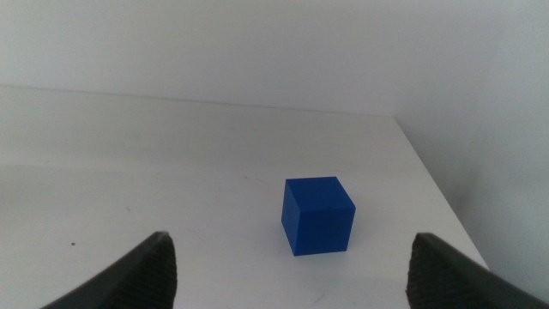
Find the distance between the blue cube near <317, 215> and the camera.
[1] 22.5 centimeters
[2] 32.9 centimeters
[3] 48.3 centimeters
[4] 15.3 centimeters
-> [2]
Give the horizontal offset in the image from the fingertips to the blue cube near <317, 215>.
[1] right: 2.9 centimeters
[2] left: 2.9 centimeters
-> [1]
